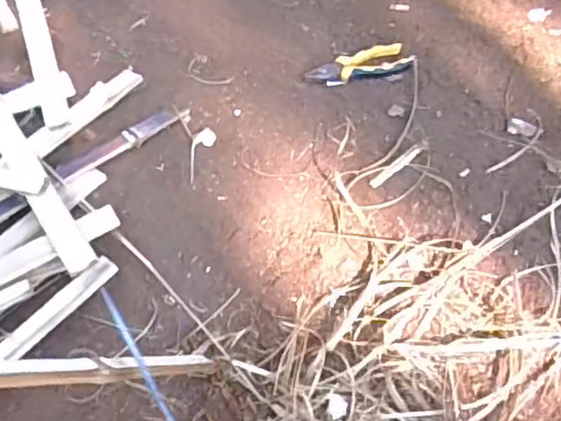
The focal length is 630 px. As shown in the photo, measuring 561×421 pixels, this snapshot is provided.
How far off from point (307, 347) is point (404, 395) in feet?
0.38

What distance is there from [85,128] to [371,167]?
15.71 inches

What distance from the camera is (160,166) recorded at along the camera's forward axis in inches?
33.33

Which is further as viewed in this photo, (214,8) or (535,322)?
(214,8)

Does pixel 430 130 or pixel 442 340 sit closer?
pixel 442 340

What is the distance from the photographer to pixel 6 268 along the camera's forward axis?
712mm

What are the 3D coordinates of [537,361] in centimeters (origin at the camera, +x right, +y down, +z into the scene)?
(28.0, 16.4, 69.2)

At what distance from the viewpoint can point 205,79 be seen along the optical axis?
94.2 cm

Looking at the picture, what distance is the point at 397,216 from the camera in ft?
2.65

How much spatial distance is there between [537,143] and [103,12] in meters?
0.70

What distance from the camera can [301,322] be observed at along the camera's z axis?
73.1 cm

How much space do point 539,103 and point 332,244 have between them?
0.38 m

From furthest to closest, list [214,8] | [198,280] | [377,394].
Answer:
[214,8] → [198,280] → [377,394]

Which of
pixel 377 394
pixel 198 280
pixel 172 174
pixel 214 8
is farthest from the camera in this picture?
pixel 214 8

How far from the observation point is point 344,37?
0.99 m

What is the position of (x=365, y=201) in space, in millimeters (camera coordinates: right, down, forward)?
(110, -12, 825)

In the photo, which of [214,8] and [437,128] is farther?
[214,8]

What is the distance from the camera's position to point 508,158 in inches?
33.33

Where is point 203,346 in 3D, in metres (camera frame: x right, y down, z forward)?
(-0.087, 0.154, 0.718)

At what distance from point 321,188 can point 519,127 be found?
290mm

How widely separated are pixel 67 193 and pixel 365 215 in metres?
0.39

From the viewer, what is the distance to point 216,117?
89.8cm

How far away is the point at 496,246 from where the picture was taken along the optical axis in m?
0.77
